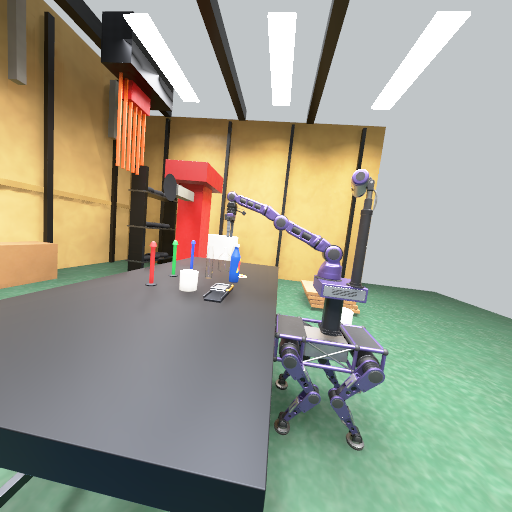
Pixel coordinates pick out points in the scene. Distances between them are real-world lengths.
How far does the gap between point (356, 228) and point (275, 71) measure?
12.195 feet

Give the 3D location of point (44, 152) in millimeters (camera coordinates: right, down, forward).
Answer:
(-3736, -1828, 3671)

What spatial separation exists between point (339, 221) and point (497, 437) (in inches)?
177.40

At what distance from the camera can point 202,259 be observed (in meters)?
1.956

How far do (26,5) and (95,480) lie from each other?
20.307 feet

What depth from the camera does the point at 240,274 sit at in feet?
4.708

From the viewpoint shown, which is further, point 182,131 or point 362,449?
point 182,131

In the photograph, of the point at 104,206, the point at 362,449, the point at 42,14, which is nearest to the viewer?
the point at 362,449

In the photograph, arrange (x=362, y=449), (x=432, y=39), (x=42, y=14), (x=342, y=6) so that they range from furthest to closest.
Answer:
(x=42, y=14) → (x=432, y=39) → (x=342, y=6) → (x=362, y=449)

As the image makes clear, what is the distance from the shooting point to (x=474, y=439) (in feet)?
4.189

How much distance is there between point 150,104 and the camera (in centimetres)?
413.6

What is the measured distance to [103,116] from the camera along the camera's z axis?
4.797 meters

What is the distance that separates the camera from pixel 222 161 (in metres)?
5.501

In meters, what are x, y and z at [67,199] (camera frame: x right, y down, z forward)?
(-3.826, -1.147, 4.218)

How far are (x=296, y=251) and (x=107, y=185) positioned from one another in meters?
5.011

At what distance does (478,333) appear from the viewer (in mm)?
3098

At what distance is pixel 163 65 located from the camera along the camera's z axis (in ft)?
11.993

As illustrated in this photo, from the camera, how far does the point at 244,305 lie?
32.39 inches

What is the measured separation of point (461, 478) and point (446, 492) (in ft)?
0.507

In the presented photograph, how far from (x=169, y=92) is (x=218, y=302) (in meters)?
5.013

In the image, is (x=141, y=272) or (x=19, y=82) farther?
(x=19, y=82)

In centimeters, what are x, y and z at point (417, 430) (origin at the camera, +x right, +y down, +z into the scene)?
(100.8, 109.0, 129.8)

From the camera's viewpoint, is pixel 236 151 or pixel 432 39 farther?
pixel 236 151
